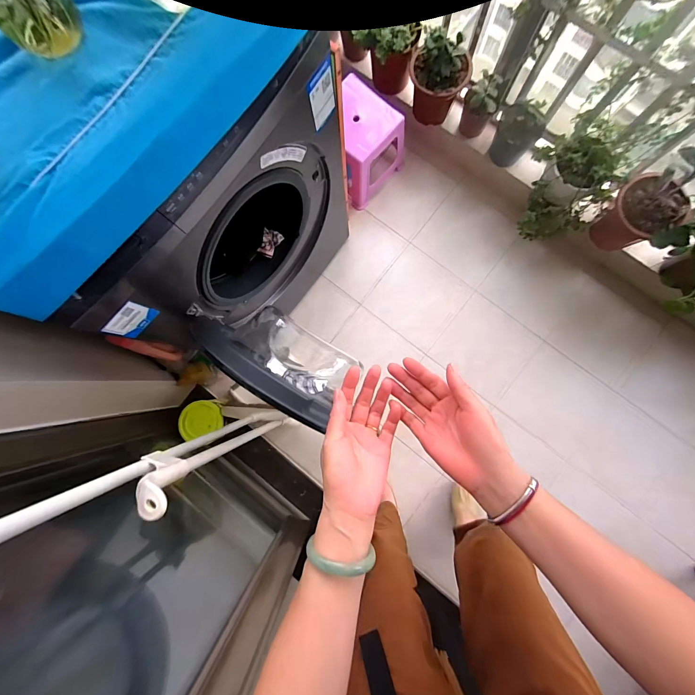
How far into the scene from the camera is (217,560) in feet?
3.298

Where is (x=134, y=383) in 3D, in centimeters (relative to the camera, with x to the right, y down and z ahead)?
(-62.9, 10.6, 95.2)

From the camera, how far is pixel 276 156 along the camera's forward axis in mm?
590

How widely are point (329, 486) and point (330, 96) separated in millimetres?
653

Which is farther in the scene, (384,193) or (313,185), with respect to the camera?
(384,193)

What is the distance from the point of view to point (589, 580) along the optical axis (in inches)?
10.94

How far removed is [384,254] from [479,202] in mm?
419

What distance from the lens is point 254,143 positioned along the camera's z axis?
20.04 inches

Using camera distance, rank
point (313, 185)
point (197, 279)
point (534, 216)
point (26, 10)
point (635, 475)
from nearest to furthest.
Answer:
point (26, 10) → point (197, 279) → point (313, 185) → point (534, 216) → point (635, 475)

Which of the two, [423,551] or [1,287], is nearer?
[1,287]

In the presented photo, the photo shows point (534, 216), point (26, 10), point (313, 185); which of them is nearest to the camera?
point (26, 10)

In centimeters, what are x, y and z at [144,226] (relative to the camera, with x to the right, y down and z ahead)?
(-27.5, -16.4, 43.6)

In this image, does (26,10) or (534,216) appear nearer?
(26,10)

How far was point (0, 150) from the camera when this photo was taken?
372 mm

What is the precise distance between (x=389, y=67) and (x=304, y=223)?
0.679 meters

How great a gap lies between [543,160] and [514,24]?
1.174 feet

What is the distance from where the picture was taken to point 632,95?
0.808 m

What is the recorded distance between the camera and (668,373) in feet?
4.139

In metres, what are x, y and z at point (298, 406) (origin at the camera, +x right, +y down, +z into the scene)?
(-0.079, 0.095, 0.516)

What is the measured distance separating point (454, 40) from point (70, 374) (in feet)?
4.573

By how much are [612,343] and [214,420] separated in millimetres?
1539

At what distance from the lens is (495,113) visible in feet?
3.371

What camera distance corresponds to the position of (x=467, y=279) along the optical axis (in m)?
1.150
